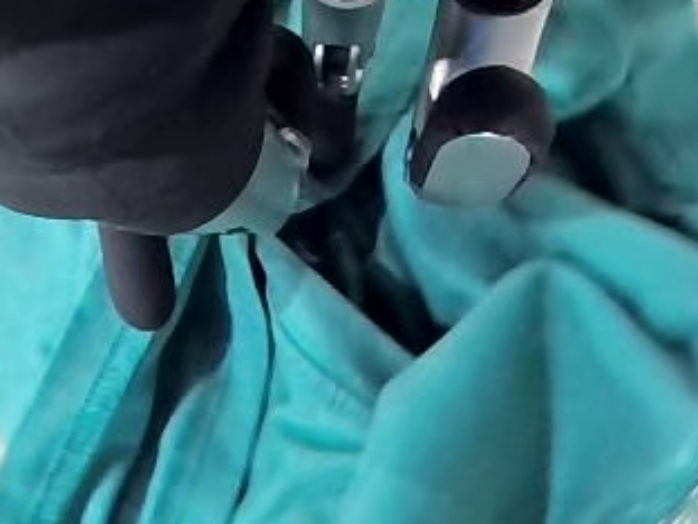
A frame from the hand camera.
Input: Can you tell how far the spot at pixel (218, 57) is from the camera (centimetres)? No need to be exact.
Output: 6 centimetres.
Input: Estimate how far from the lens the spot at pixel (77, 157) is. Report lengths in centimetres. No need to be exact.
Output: 6 centimetres.
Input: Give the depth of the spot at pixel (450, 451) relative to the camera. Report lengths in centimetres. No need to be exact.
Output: 10 centimetres.
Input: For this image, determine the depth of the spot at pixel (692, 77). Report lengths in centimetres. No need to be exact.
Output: 13 centimetres.
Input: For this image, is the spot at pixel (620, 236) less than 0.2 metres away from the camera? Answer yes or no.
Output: Yes.
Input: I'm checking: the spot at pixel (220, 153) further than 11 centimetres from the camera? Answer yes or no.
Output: No.
